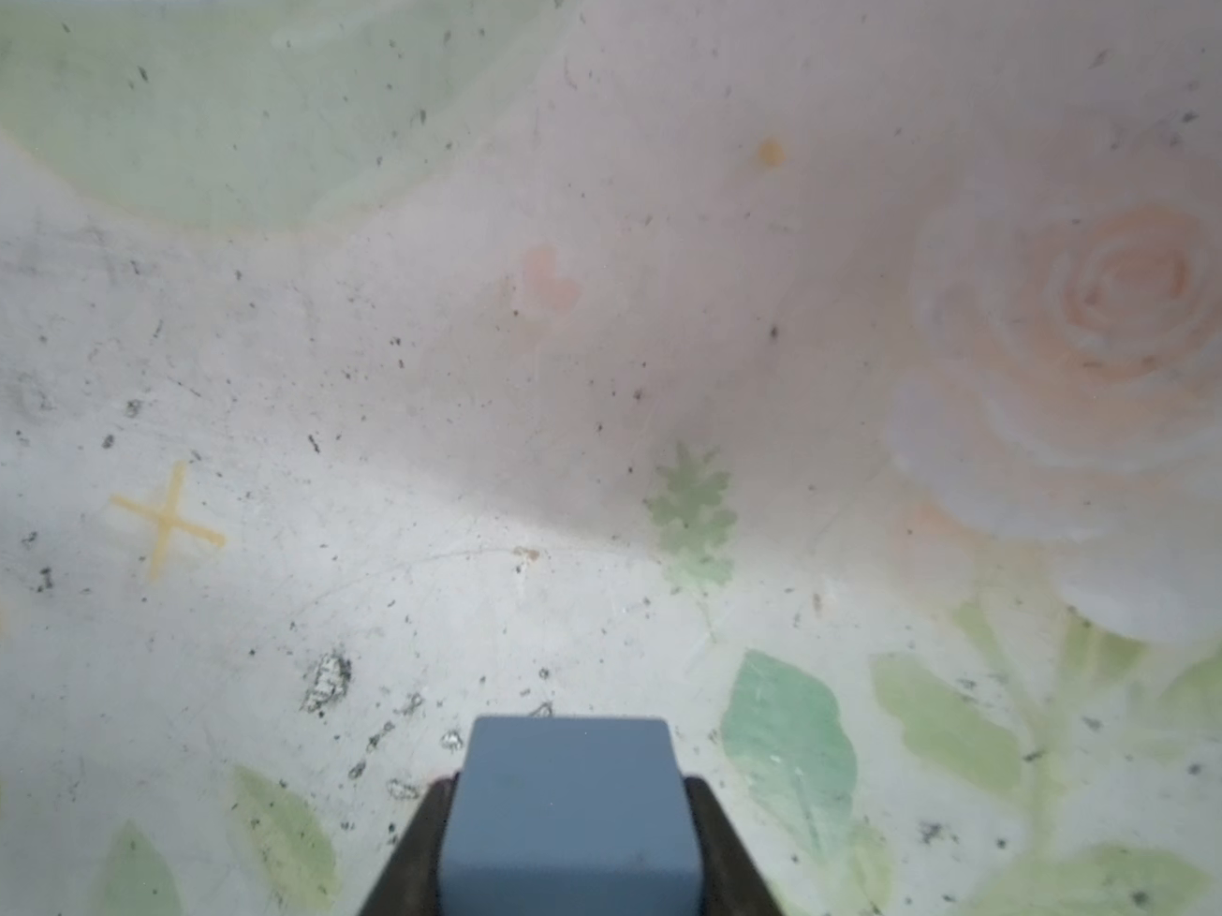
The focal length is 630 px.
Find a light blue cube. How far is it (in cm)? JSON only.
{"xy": [569, 872], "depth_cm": 7.3}
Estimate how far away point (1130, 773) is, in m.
0.154
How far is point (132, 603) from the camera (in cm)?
17.4
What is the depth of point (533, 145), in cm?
15.3
